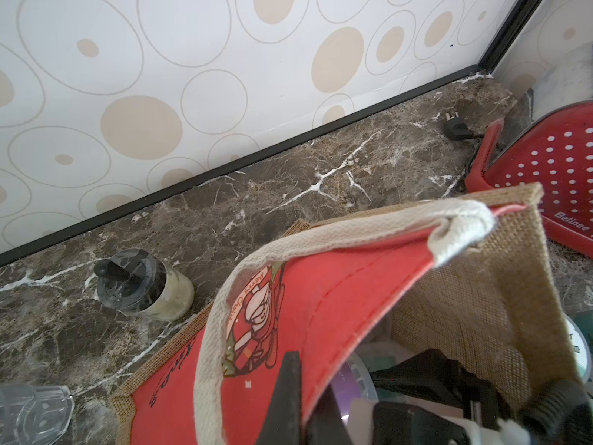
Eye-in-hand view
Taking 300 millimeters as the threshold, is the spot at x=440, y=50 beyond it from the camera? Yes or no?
Yes
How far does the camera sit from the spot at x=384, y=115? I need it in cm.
That's 51.5 centimeters.
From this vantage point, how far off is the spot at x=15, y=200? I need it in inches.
About 14.5 inches from the camera.
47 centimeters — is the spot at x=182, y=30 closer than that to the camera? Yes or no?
Yes
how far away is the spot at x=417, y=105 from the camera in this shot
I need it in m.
0.524 meters from the camera.
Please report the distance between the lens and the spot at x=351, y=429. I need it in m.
Somewhere near 0.113 meters.
